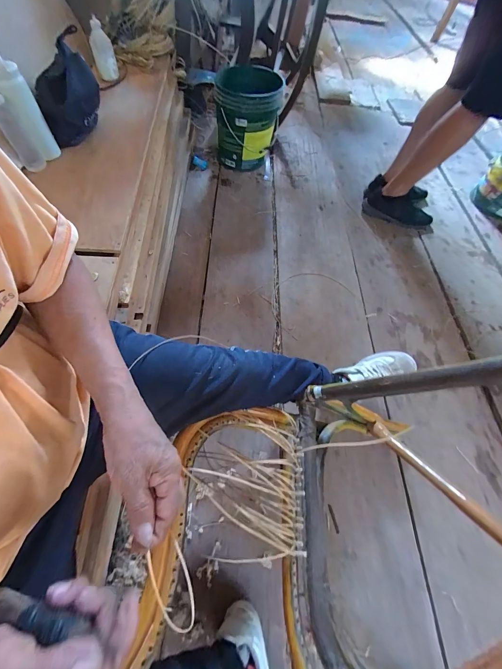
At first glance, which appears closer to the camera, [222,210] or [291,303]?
[291,303]

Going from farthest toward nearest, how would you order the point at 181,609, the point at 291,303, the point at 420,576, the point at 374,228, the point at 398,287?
the point at 374,228 > the point at 398,287 > the point at 291,303 > the point at 420,576 > the point at 181,609

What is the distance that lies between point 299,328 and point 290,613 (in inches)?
25.79

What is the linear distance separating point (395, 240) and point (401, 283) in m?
0.22

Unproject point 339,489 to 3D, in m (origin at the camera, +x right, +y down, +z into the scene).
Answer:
(0.218, 0.388, 0.793)

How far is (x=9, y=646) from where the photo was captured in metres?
0.19

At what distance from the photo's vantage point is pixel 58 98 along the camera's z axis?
0.65 meters

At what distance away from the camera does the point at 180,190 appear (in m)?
1.05

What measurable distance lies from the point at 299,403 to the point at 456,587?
1.864ft

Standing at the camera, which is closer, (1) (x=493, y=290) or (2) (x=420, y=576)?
(2) (x=420, y=576)

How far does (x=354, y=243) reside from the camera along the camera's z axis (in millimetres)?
1113

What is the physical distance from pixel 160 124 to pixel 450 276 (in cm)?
132.8

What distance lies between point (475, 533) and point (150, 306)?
39.23 inches

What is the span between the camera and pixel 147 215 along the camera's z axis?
0.74 metres

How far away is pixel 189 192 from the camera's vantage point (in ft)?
3.78

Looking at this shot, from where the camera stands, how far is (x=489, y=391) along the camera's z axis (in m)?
0.94

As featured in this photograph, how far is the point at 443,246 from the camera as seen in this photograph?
4.047ft

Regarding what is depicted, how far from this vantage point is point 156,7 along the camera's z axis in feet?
2.83

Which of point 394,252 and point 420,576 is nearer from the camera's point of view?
point 420,576

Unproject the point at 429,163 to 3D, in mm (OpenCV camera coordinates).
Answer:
(651, -653, 1004)

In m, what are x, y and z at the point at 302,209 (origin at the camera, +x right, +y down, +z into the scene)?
(0.221, -0.588, 1.184)

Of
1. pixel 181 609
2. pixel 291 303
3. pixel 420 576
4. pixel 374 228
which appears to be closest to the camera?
pixel 181 609

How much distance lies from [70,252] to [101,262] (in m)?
0.30
